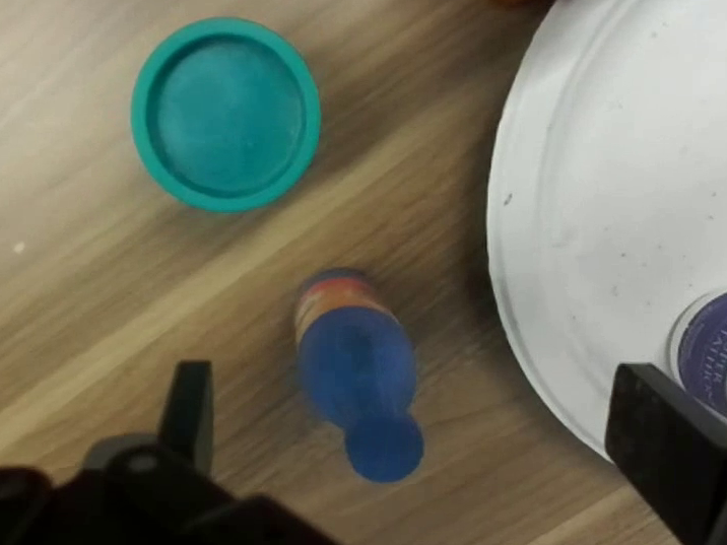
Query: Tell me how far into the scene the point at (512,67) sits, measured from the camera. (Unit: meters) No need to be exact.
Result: About 0.26 m
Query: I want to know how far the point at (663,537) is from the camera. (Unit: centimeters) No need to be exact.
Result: About 31 cm
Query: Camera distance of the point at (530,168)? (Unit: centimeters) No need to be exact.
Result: About 24 cm
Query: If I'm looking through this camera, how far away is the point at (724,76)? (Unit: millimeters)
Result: About 263 mm
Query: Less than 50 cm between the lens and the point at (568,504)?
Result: Yes
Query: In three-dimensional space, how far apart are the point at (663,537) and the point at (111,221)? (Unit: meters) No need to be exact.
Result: About 0.24 m
